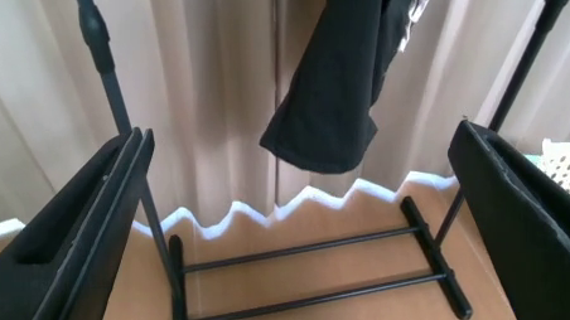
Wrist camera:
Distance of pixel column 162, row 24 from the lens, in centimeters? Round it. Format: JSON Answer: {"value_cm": 79}
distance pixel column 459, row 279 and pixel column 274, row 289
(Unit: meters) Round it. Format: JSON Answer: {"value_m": 0.55}
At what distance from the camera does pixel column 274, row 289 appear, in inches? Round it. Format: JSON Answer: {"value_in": 47}
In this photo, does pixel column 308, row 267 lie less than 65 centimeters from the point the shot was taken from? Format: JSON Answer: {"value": false}
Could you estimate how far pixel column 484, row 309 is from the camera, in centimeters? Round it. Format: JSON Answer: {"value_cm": 116}
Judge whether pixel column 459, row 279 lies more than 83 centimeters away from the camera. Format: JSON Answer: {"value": true}
